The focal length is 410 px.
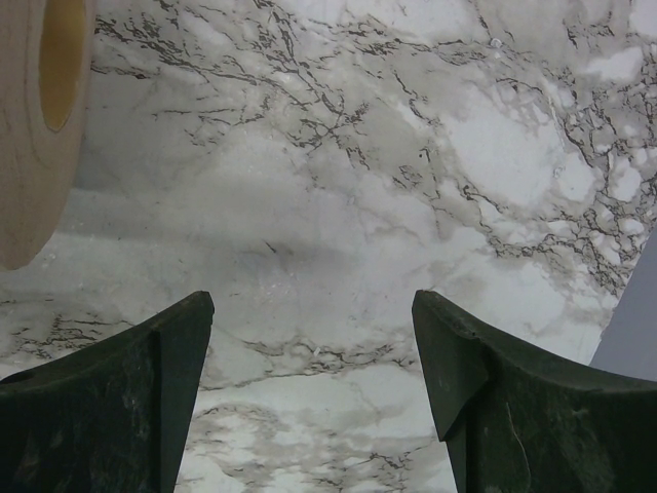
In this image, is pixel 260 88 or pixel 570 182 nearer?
pixel 260 88

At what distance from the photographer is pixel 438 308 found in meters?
0.12

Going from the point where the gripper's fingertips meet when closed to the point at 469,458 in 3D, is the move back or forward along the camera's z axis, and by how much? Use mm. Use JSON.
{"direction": "back", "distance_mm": 54}

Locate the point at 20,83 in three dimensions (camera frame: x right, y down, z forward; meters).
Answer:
(-0.060, -0.032, 0.077)

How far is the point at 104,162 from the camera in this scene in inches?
6.02

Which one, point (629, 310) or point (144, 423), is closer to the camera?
point (144, 423)

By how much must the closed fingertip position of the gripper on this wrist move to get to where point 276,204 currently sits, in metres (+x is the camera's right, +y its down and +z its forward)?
(-0.017, -0.038, 0.031)

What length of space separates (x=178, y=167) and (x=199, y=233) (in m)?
0.03

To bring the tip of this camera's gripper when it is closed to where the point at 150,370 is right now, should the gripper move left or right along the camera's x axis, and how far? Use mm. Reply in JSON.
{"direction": "left", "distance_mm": 36}

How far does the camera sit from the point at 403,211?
0.664ft

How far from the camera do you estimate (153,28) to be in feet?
0.48

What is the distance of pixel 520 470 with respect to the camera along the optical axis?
7.3 cm

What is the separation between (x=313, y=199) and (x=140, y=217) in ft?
0.24

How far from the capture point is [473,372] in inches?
3.62

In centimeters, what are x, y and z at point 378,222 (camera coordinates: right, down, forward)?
(2.4, -1.3, 20.0)

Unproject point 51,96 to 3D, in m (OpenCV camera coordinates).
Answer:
(-0.072, -0.039, 0.103)

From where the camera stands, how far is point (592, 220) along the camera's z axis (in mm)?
249

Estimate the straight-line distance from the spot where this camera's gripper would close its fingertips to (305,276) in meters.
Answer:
0.05

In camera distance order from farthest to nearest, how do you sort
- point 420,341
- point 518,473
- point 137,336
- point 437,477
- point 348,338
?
point 437,477 → point 348,338 → point 420,341 → point 137,336 → point 518,473

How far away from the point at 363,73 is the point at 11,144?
136 mm

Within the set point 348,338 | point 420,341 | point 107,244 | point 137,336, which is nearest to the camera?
point 137,336

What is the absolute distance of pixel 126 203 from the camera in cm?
16.0

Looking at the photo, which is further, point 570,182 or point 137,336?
point 570,182

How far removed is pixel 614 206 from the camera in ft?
0.82

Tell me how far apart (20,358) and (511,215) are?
0.807 feet

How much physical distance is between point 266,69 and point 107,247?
0.10m

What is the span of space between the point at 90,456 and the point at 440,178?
181 mm
